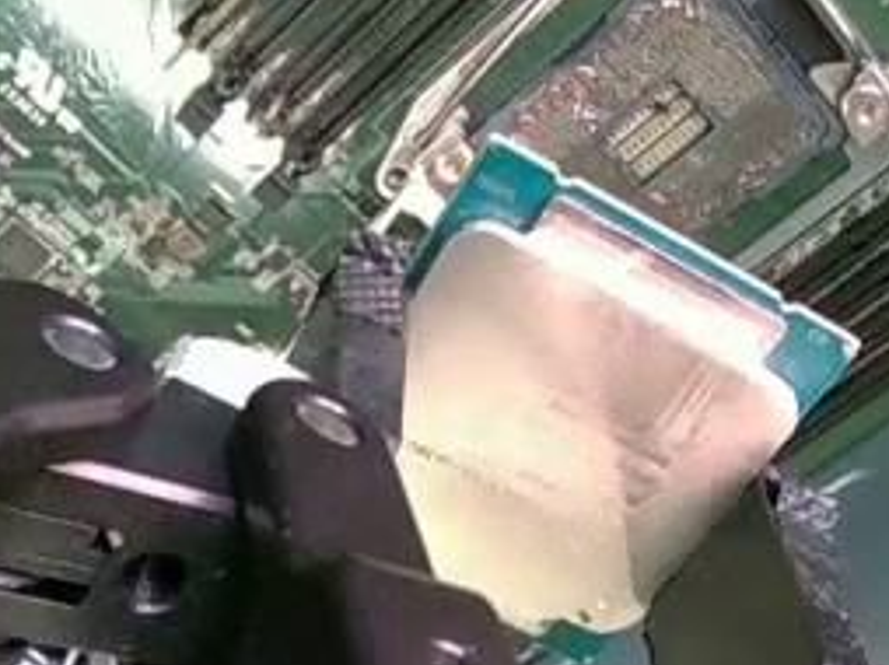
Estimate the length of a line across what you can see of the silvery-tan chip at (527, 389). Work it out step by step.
True size ~ 4.0 cm
Opposite edges: (405, 317), (722, 503)
Size in the image = sqrt((722 - 405)**2 + (503 - 317)**2) = 368 px
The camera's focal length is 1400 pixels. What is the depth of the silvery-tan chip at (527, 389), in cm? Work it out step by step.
Depth = focal length * true size / size in the image = 1400 * 4.0 / 368 = 15.2 cm
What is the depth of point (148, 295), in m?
0.312
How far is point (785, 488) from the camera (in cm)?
15.3
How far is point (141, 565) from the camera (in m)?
0.106
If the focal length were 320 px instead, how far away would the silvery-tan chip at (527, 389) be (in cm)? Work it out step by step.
Depth = focal length * true size / size in the image = 320 * 4.0 / 368 = 3.5 cm
